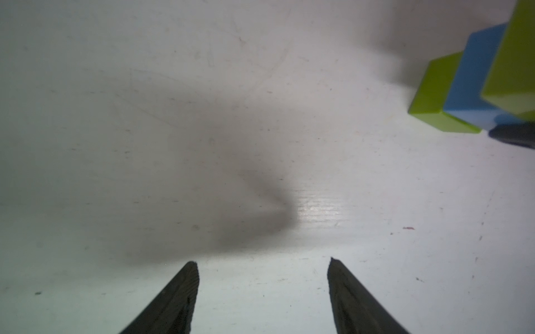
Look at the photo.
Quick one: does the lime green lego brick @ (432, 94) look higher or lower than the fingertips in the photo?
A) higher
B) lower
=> A
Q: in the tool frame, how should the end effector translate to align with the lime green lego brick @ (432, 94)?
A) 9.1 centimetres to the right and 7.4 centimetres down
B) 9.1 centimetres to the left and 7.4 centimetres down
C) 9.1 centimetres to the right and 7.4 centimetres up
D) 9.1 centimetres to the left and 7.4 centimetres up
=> C
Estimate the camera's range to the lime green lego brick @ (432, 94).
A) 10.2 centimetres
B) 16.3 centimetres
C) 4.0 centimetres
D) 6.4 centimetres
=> A
